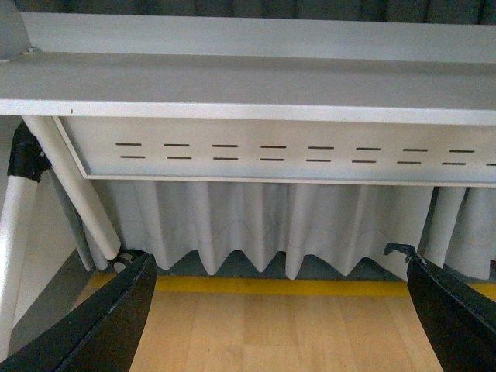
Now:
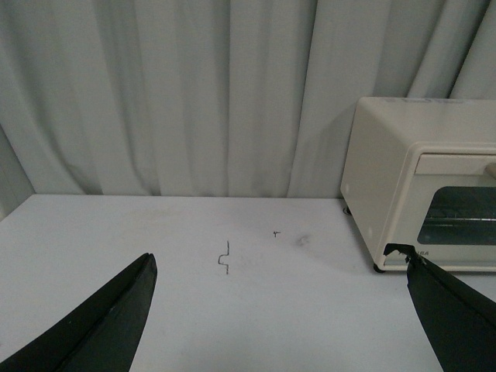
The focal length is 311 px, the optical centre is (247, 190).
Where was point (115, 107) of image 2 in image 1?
hidden
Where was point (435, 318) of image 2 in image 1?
on the gripper
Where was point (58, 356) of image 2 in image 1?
on the gripper
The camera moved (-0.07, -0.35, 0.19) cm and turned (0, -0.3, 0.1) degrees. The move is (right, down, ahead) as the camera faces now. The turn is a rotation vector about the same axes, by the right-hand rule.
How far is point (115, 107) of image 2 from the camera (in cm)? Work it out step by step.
Same point in image 1: hidden, so can't triangulate
Estimated depth ≈ 48.7 cm
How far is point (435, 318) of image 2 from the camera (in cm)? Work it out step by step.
Same point in image 1: it moves with the camera, so can't triangulate
Estimated depth ≈ 8.5 cm
